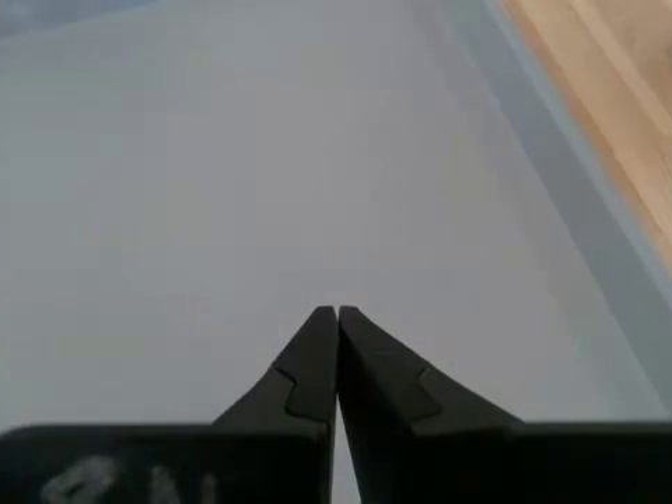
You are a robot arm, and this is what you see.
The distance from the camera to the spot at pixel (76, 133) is 0.25 m.
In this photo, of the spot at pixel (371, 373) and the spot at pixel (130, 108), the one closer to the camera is the spot at pixel (371, 373).
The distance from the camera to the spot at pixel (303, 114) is 0.26 m.
